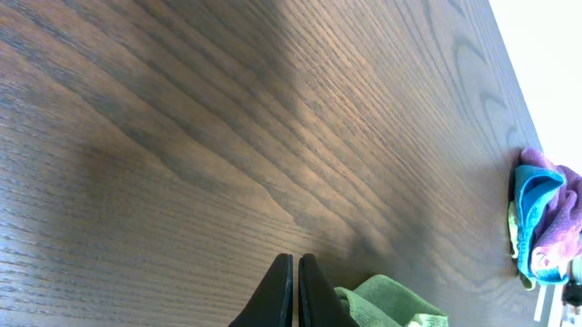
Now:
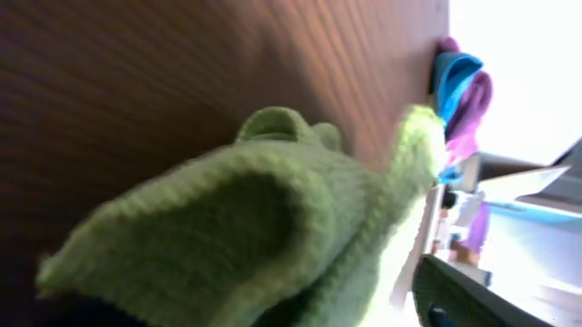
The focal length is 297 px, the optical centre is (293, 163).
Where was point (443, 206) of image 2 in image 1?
[565, 302]
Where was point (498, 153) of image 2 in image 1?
out of view
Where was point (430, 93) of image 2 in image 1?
[511, 201]
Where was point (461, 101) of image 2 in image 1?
[548, 208]
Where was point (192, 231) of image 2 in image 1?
out of view
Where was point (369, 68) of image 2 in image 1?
[426, 222]
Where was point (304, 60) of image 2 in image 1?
[372, 243]
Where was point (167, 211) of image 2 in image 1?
out of view
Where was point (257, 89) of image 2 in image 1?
[345, 270]
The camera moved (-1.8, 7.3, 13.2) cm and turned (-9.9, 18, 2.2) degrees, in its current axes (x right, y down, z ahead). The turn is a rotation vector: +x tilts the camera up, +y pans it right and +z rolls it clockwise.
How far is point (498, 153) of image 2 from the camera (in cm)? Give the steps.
Same point in image 1: out of view, so can't triangulate
Estimated depth ≈ 120.5 cm
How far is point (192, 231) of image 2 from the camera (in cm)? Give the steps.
Same point in image 1: out of view, so can't triangulate
Estimated depth ≈ 6.5 cm
